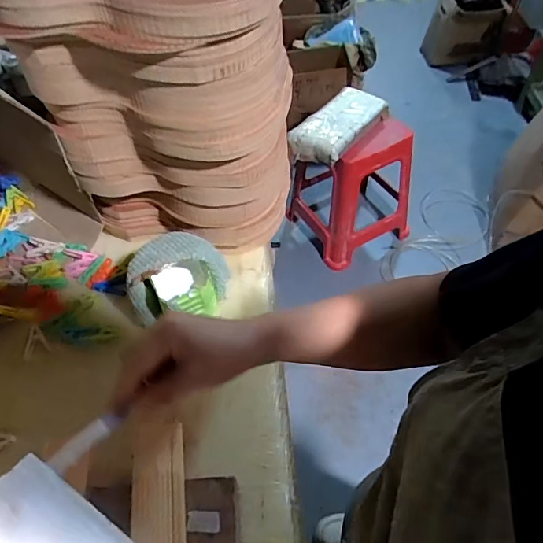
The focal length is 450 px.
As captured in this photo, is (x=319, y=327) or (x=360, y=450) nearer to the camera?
(x=319, y=327)

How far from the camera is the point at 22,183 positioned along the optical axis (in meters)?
0.826

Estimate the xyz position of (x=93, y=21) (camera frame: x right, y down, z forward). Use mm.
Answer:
(-184, -257, 462)

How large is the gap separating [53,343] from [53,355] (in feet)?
0.071

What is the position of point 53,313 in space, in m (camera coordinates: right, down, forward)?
(-0.326, 0.063, 0.672)

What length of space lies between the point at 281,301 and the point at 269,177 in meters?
1.100

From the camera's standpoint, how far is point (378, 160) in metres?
1.427

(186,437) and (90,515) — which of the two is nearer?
(90,515)

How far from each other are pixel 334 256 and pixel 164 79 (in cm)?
128.7

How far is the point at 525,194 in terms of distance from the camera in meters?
1.528

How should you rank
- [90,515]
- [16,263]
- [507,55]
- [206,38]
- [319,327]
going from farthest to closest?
[507,55]
[16,263]
[206,38]
[319,327]
[90,515]

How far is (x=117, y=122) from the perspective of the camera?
1.894 ft

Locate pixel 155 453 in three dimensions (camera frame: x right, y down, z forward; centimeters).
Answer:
(-12.6, 19.8, 48.8)

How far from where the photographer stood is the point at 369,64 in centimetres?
209.4

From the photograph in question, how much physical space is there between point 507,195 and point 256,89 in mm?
1303

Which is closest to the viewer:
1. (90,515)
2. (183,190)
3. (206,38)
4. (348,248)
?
(90,515)

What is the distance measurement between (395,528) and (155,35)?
467 mm

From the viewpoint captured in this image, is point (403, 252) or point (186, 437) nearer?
point (186, 437)

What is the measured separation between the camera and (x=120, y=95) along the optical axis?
1.787ft

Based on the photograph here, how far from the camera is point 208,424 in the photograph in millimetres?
575

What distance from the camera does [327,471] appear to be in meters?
1.289

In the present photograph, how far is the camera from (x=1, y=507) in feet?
0.949

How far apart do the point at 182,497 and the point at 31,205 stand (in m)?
0.612
